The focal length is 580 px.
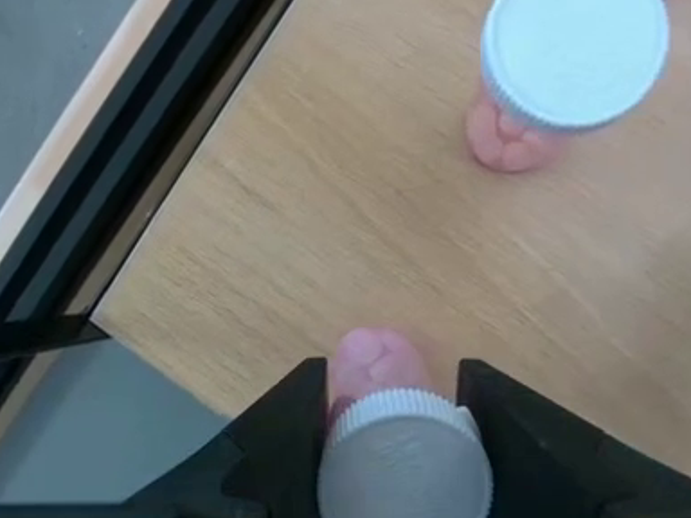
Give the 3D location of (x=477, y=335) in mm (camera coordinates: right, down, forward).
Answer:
(37, 22, 164)

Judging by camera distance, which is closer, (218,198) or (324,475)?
(324,475)

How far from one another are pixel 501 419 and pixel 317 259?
0.094 meters

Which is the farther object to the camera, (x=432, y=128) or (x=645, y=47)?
(x=432, y=128)

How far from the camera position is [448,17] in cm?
16.0

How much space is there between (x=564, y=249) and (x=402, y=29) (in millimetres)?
75

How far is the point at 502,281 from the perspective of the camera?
16.3 centimetres

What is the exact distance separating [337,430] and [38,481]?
0.147 metres

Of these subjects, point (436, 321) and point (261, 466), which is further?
point (436, 321)

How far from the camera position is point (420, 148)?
0.536 feet

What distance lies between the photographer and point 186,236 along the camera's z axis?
6.76 inches

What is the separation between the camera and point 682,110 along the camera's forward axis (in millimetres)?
155

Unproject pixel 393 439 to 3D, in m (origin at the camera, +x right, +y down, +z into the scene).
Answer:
(0.007, 0.025, 0.080)

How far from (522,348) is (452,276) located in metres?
0.028

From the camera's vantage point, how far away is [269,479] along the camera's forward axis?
0.209 ft

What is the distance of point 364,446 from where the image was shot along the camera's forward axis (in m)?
0.080

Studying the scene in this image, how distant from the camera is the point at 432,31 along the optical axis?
0.161 m
